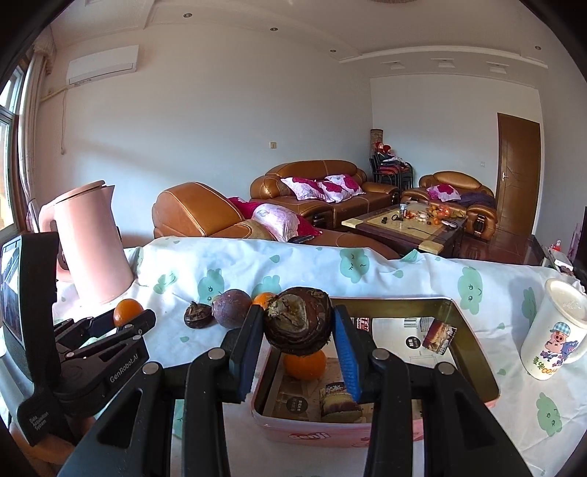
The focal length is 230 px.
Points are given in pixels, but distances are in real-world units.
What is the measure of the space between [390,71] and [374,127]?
134.3 centimetres

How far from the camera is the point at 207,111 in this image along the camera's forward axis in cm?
199.6

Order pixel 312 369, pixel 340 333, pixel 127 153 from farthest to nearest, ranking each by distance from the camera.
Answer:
pixel 127 153 > pixel 312 369 > pixel 340 333

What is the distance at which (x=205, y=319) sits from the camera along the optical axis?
0.265 m

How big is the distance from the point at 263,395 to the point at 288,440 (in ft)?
0.144

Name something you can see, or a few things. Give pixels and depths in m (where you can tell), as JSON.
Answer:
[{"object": "pink tin box", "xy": [473, 341], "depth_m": 0.156}, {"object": "orange", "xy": [305, 365], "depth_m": 0.180}, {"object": "white cartoon mug", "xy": [554, 338]}]

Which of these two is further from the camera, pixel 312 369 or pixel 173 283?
pixel 173 283

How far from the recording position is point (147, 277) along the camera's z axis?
0.363m

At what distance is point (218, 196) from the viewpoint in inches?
49.94

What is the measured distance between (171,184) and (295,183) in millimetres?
1368

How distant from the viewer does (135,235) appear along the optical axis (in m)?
1.900

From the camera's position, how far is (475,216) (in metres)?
2.322

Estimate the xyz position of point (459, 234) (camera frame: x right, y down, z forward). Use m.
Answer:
(1.484, -0.168, 1.647)

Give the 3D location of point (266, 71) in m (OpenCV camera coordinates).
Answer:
(-0.394, -2.381, 2.239)

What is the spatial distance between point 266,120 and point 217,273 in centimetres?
279.6

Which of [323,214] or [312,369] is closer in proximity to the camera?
[312,369]

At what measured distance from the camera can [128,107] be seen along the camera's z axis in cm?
140.6

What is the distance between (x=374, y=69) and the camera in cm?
303.0
